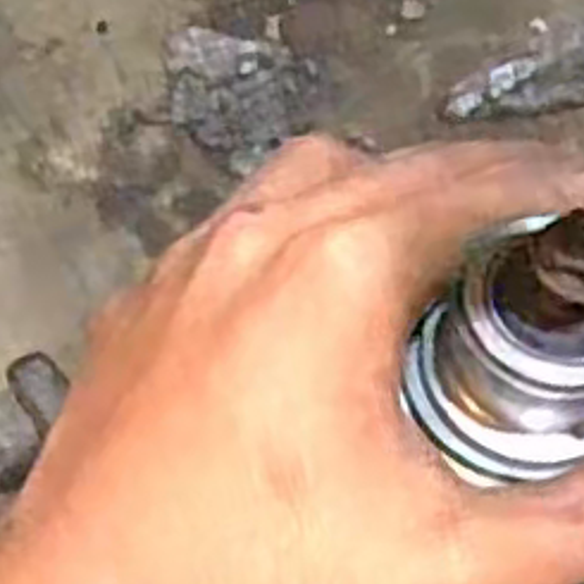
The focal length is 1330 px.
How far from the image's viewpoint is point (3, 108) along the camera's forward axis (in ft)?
3.433

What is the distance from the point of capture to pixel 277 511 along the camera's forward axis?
0.819 feet

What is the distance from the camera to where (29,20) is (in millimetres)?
1099

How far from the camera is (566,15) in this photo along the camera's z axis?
1110 mm

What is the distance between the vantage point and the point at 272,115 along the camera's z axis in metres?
1.034

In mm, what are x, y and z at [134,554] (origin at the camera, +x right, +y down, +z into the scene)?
(-29, 49, 251)

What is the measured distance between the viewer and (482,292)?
0.808ft

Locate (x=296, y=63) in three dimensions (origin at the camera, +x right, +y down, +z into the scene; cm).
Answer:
(0.4, -19.0, 109.7)

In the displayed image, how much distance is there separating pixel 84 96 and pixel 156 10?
105 mm

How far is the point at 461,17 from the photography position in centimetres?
110.8

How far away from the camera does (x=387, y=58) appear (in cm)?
110.8

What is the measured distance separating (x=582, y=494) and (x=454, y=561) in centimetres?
2.6

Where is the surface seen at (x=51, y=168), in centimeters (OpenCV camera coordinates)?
(-18.5, -9.5, 101.5)

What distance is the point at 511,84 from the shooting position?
41.18 inches
